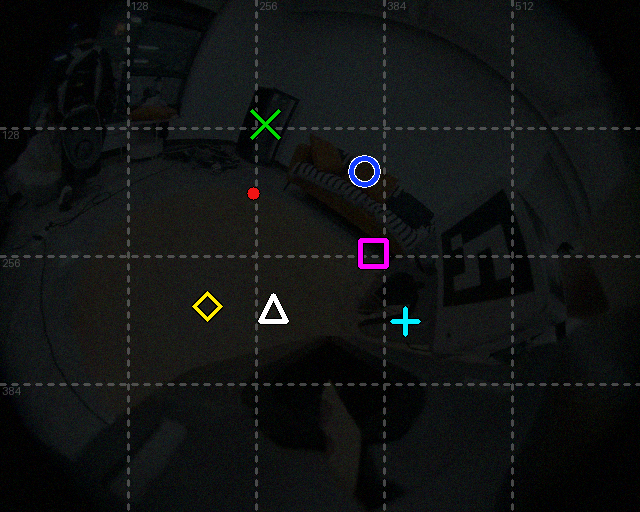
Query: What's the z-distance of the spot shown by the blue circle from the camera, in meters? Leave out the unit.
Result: 1.392
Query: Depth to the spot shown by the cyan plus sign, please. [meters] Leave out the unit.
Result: 0.121
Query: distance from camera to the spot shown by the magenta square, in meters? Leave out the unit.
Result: 1.420
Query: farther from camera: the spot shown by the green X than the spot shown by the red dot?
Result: Yes.
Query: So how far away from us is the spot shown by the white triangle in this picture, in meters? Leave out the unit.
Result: 0.190
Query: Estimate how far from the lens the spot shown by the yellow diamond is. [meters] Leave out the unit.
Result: 0.152
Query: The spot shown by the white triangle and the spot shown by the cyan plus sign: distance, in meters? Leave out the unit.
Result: 0.157
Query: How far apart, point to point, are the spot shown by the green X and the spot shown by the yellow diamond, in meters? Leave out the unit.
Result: 2.244
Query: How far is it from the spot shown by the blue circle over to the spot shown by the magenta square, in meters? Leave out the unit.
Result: 0.847
